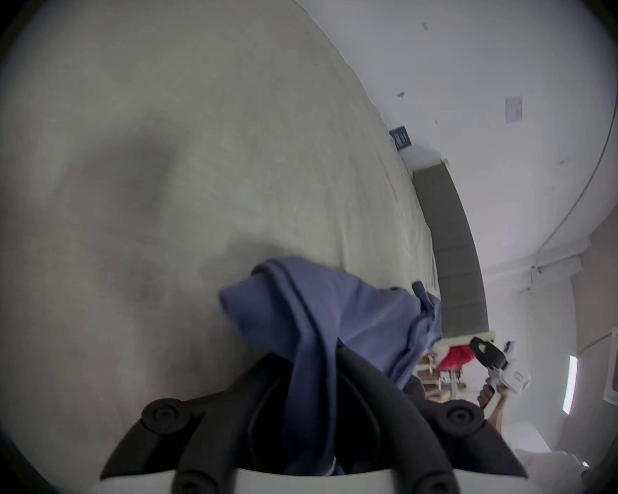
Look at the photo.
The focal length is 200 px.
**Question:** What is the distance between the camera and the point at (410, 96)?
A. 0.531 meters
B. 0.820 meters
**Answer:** B

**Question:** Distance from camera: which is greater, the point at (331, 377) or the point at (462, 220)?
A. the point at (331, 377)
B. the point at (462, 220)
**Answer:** B

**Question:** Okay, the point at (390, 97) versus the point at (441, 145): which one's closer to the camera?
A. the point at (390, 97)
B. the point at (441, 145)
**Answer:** A

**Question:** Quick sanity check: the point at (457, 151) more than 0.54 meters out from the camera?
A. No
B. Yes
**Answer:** B

